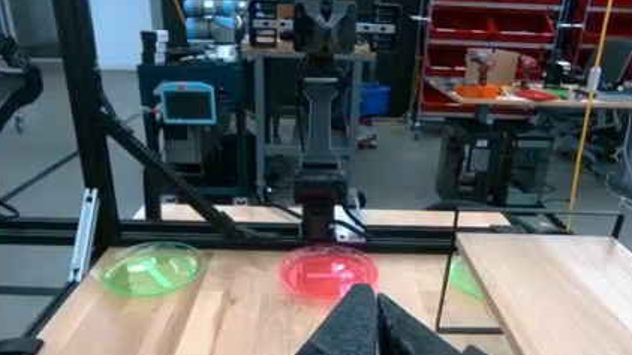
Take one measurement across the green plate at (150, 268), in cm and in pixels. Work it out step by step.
Physical size ≈ 15.6 cm
Opposite edges: (99, 269), (201, 269)
Size in pixels = 201 − 99 = 102 px
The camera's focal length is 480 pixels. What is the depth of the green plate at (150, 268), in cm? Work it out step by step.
Distance = focal length × physical size / size in pixels = 480 × 15.6 / 102 = 73.4 cm
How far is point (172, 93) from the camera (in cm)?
249.0
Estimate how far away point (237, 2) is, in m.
2.549
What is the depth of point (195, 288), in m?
0.698
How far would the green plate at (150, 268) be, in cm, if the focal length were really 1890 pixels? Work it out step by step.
Distance = focal length × physical size / size in pixels = 1890 × 15.6 / 102 = 289.1 cm
